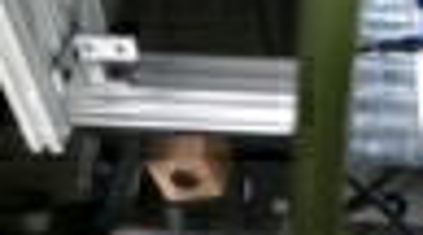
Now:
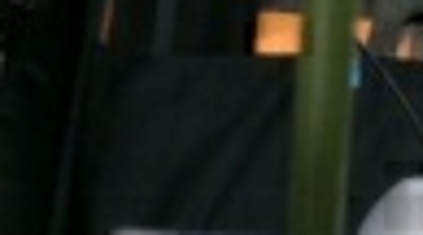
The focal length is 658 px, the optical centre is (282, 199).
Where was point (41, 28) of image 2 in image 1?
out of view
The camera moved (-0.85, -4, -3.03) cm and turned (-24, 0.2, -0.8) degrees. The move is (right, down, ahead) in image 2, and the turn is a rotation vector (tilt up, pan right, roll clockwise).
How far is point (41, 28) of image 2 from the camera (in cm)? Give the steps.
Match in image 1: out of view, so can't triangulate
Estimated depth ~ 102.5 cm
